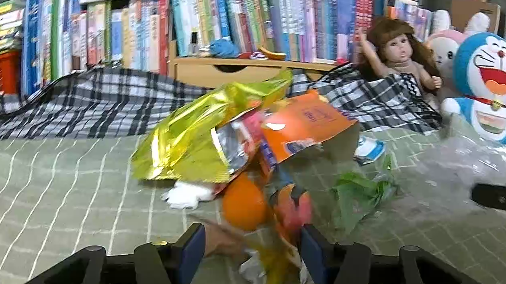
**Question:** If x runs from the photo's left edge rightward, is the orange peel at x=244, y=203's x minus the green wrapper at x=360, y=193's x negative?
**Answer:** Yes.

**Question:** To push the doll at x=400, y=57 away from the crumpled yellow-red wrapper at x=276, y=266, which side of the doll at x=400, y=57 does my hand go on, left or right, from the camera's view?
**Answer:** Left.

